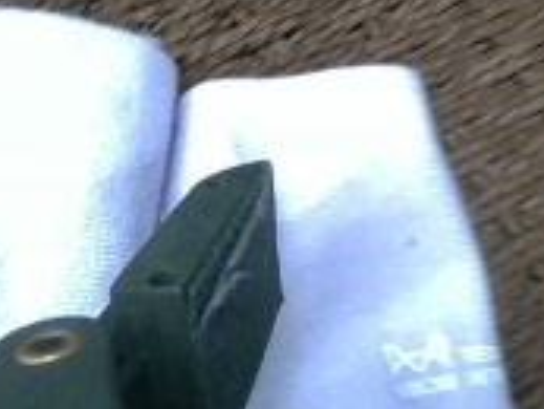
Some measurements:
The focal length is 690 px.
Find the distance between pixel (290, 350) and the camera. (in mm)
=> It's 127 mm away.
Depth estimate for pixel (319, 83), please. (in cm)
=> 13.6 cm from the camera.
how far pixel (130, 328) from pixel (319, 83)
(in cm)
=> About 7.5 cm apart.
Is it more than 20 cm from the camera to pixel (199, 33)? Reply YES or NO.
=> NO
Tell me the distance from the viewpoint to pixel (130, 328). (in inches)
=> I'd estimate 2.9 in.
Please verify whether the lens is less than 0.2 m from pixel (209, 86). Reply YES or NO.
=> YES
